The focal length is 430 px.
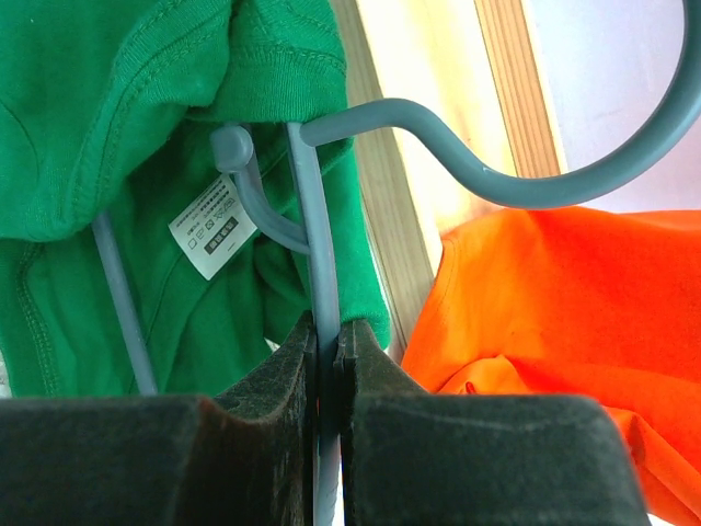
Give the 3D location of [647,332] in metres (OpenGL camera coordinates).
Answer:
(0.228, -0.052, -0.330)

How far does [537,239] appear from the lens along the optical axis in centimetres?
40.3

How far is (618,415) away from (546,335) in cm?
10.7

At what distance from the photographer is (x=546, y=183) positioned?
0.263ft

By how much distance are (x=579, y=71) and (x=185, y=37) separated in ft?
1.751

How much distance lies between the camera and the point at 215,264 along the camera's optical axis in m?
0.171

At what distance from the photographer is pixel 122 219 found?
0.169 m

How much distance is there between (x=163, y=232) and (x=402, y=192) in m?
0.161

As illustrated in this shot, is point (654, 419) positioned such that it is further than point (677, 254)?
No

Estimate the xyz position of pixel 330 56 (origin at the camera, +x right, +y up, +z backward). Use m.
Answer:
(-0.006, 0.052, -0.108)

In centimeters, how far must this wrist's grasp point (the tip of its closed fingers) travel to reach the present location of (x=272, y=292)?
4.4

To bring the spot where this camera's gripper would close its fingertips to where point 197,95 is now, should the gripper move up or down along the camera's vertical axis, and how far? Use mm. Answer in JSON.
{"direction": "up", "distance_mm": 58}

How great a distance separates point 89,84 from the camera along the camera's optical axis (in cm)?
13.0

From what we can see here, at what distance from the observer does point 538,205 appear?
8.2 centimetres

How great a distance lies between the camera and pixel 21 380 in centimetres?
17.1

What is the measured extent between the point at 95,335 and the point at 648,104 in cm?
55.3

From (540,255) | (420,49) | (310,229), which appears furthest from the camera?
(540,255)

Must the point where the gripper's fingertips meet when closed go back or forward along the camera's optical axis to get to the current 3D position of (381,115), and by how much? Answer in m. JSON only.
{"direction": "back", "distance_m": 0.050}

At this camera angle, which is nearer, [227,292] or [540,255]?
[227,292]

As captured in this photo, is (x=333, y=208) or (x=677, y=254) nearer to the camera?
(x=333, y=208)

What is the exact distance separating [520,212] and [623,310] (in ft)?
0.395

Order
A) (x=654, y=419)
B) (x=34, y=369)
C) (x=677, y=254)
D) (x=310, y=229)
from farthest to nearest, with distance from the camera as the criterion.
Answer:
(x=677, y=254)
(x=654, y=419)
(x=34, y=369)
(x=310, y=229)

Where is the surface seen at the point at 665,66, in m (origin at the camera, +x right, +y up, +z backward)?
(0.325, 0.206, -0.443)

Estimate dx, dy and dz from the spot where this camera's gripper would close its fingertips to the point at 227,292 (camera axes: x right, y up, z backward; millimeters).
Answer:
(-46, 7, -32)

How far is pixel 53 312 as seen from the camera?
6.84 inches

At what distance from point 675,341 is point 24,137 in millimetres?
400

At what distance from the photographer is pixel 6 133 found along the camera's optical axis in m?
0.140
